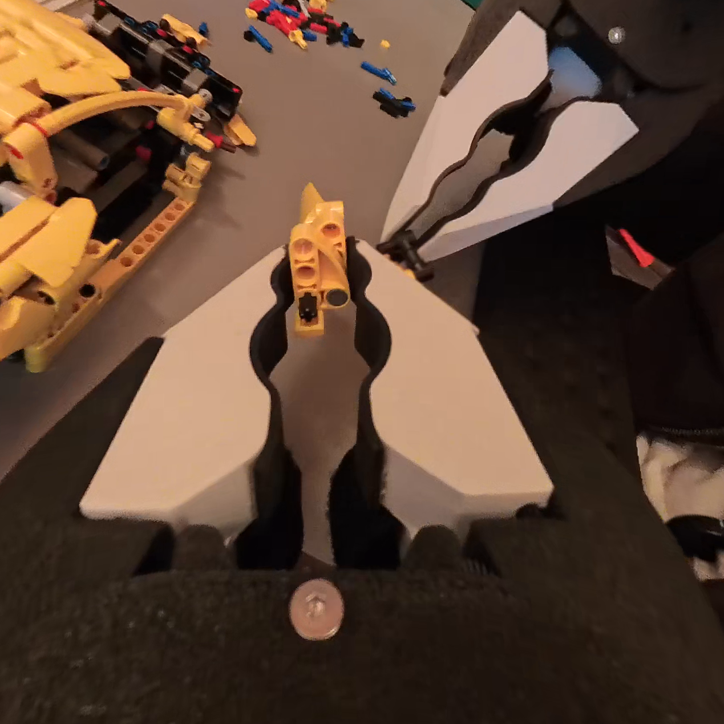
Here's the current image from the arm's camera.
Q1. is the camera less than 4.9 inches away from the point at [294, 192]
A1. no

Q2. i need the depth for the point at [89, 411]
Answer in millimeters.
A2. 76 millimeters

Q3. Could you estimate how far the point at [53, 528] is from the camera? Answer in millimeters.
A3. 62 millimeters

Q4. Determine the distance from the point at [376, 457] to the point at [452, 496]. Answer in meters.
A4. 0.013 meters

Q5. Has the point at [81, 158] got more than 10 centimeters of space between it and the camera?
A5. yes

